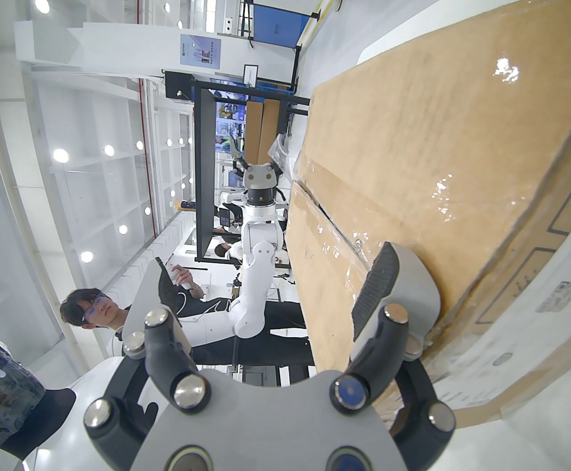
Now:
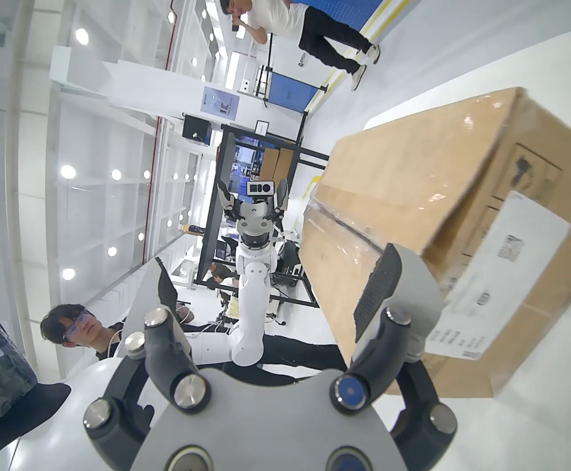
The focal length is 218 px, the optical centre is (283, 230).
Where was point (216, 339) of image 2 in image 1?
[217, 318]
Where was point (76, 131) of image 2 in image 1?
[58, 111]
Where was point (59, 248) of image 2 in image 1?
[72, 232]
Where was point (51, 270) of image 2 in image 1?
[69, 255]
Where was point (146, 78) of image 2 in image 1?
[116, 37]
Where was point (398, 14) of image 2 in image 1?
out of view
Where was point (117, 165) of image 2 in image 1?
[108, 140]
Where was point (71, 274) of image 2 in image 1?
[89, 256]
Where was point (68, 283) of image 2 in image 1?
[89, 265]
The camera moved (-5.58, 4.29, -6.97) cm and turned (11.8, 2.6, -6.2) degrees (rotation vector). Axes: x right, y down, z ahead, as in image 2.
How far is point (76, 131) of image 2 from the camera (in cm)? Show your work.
In image 1: (58, 111)
Lens distortion: too large to triangulate
Depth ≈ 329.9 cm
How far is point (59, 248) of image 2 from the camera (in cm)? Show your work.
In image 1: (72, 232)
Lens distortion: too large to triangulate
Depth ≈ 316.5 cm
